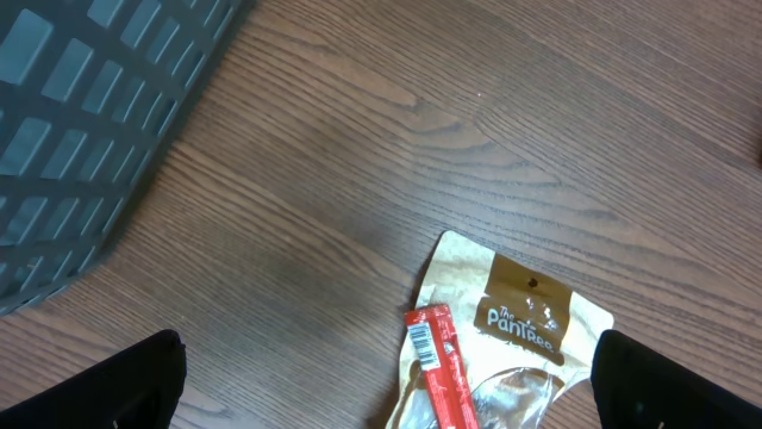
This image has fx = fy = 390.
Is the left half of the image free of the packet at (530, 327)?
yes
Looking at a transparency of this image from its reverse side, is the grey basket at (110, 61) to the right or left?
right
If arms enter from the left and right edges of the photo and the nearer arm always does the grasp, should the right arm take the packet at (530, 327)?
yes
